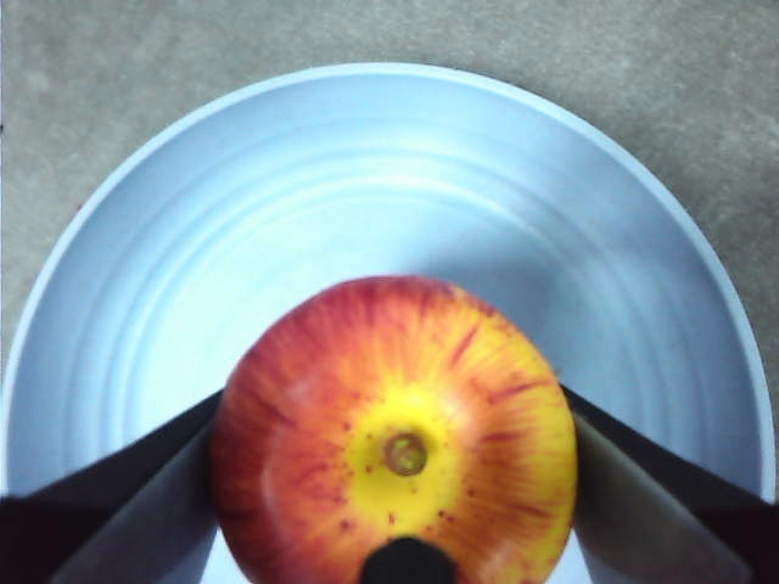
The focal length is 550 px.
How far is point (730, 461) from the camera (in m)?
0.137
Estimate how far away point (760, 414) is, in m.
0.132
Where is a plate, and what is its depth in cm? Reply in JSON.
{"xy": [314, 179], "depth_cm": 17.2}
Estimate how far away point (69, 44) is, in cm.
19.3
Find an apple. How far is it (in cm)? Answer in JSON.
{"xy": [393, 413], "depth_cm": 8.9}
